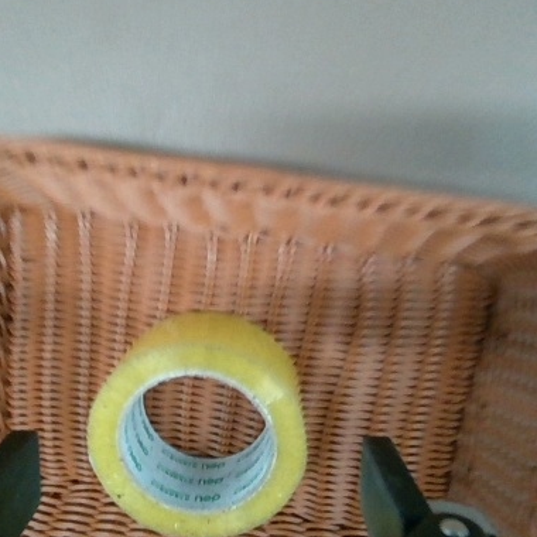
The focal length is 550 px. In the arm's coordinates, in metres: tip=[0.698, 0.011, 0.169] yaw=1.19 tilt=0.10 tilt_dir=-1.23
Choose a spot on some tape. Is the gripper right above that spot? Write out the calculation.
Tape: pixel (199, 445)
Spot straight below the gripper: (234, 339)
Gap right in the image ~ -0.027 m
Gap up in the image ~ -0.084 m
Image right, in the arm's axes = (cos(yaw), sin(yaw)) = (cos(1.19), sin(1.19)) = (0.372, 0.928)
Image up, in the arm's axes = (-sin(yaw), cos(yaw)) = (-0.928, 0.372)
Move = gap right * image right + gap up * image up = -0.027 * (0.372, 0.928) + (-0.084) * (-0.928, 0.372) = (0.068, -0.056) m
Goal = tip + move = (0.698, 0.011) + (0.068, -0.056) = (0.766, -0.045) m
Distance to move = sqrt(0.068**2 + (-0.056)**2) = 0.088 m
Lined up (within 0.02 m)? 0.088 >= 0.02, so no
